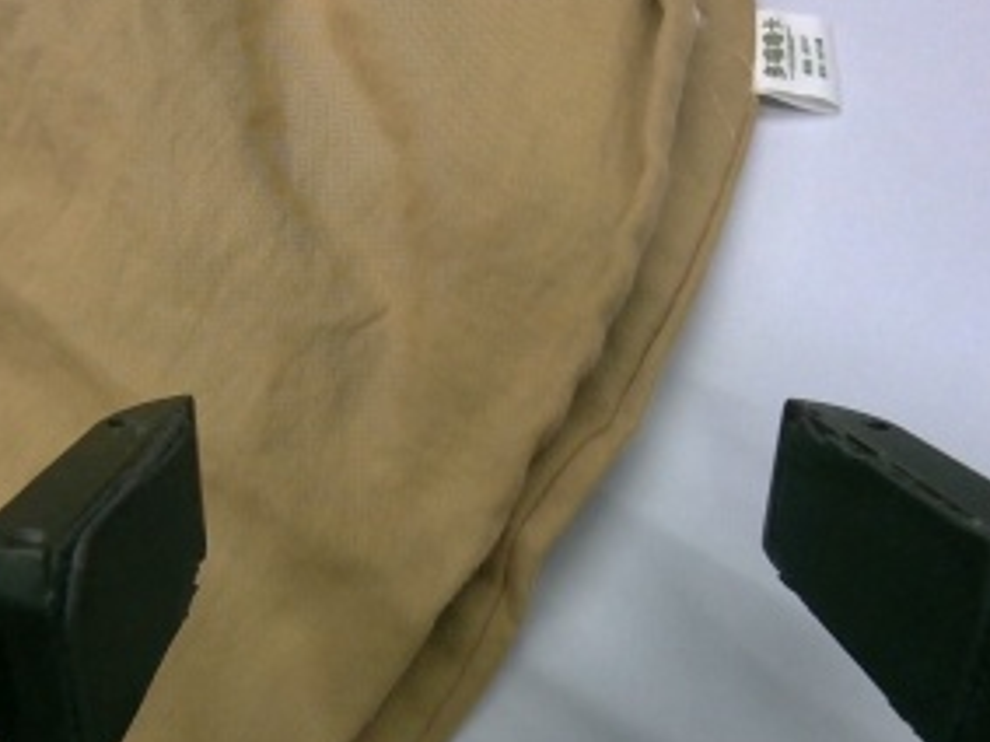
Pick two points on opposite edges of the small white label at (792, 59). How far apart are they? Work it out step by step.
True span ~ 1.6 cm
Edges: (757, 59), (834, 59)
Apparent span = 834 - 757 = 77 px
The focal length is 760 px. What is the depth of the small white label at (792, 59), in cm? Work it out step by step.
Distance = focal length * true span / apparent span = 760 * 1.6 / 77 = 15.8 cm
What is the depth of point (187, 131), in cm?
16.7
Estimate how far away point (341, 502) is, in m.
0.124
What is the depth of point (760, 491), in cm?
12.0
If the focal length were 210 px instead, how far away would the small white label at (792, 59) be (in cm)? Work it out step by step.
Distance = focal length * true span / apparent span = 210 * 1.6 / 77 = 4.4 cm
